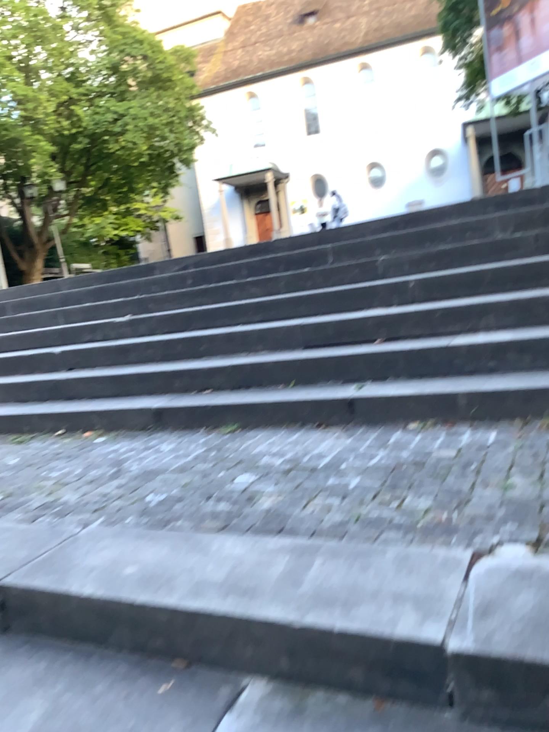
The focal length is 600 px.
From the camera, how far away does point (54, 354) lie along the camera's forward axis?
449 centimetres

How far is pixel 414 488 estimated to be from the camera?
1.93 meters

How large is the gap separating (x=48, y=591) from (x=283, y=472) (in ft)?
3.30

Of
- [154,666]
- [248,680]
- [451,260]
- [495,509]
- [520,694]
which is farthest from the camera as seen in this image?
[451,260]

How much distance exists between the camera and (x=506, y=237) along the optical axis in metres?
3.61

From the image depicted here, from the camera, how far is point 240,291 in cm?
430

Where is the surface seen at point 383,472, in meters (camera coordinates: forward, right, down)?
(2.15, 0.39, 0.40)

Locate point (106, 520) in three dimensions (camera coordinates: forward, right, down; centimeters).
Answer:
(204, -56, 55)

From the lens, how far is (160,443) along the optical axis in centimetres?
314

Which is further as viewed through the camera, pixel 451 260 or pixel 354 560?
pixel 451 260

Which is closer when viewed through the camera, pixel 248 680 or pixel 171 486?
pixel 248 680

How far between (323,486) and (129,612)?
853 mm

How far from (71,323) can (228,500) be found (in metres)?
3.28

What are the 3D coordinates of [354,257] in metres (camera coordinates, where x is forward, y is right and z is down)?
(4.27, 0.57, -0.71)

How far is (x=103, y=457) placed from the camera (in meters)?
2.95

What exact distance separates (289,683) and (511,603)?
0.48 m

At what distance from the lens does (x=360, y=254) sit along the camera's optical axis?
4.27 metres

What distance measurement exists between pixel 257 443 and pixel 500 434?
43.8 inches

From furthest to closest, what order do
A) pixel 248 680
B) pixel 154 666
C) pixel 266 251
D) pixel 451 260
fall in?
pixel 266 251, pixel 451 260, pixel 154 666, pixel 248 680

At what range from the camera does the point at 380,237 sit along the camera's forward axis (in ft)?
14.4

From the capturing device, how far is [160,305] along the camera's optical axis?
15.1 ft

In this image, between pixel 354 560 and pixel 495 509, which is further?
pixel 495 509

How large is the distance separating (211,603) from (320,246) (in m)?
3.48
